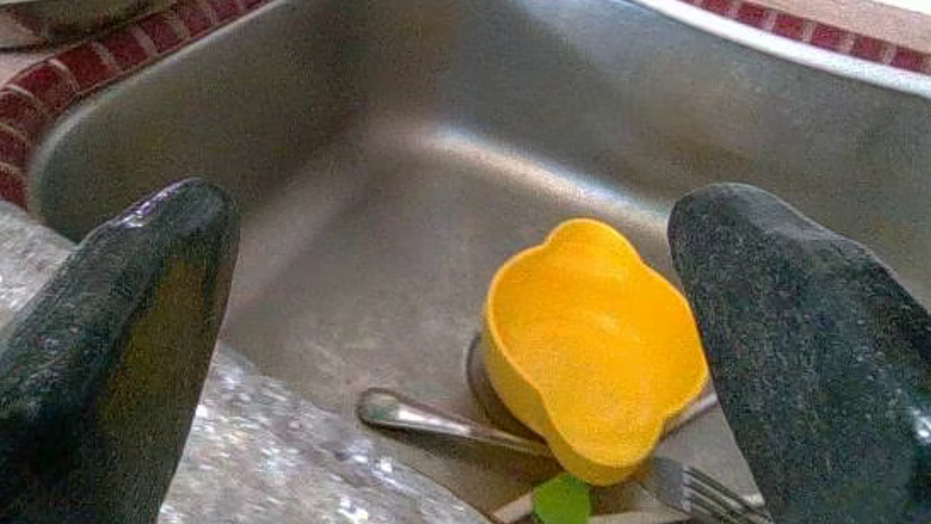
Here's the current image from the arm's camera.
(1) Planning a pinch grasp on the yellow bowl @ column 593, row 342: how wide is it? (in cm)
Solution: 10.3 cm
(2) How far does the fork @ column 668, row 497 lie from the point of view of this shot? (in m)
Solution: 0.305 m
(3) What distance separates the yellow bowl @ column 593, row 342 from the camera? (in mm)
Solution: 343 mm
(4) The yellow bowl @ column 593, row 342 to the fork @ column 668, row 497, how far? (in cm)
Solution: 7.5 cm
